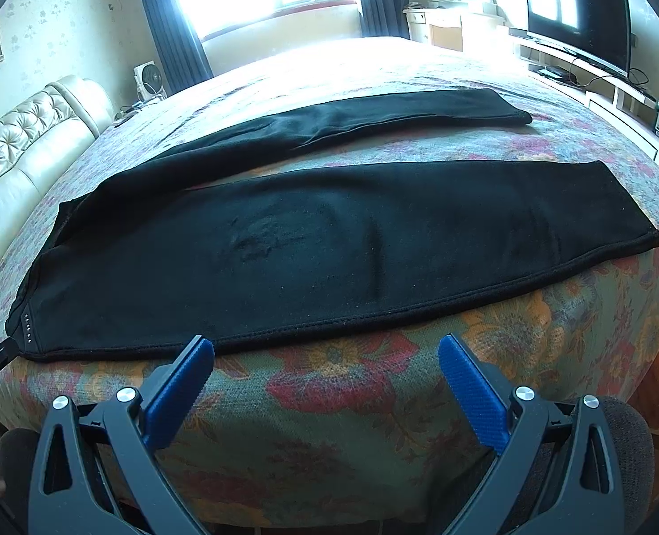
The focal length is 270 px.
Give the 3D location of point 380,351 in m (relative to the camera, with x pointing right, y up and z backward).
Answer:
(0.027, -0.044, -0.137)

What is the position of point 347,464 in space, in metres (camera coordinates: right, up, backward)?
(0.008, -0.093, -0.105)

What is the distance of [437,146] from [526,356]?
0.22 metres

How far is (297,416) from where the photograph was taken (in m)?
0.12

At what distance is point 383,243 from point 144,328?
183mm

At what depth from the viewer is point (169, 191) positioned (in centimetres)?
29.0

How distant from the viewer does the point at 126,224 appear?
10.74 inches

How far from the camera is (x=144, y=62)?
1.79 metres

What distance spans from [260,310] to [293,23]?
3329 mm

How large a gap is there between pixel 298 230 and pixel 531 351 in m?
0.18

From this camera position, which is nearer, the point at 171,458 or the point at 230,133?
the point at 171,458

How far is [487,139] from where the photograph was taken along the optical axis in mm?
250

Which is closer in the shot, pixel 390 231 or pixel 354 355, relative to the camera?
pixel 354 355

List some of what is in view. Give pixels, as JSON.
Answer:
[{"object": "television", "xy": [580, 19]}]

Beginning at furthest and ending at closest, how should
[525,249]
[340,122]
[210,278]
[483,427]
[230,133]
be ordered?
[230,133], [340,122], [210,278], [525,249], [483,427]

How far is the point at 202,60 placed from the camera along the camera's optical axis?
2108 mm

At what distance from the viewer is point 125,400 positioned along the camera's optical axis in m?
0.06

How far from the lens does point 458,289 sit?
0.15 meters
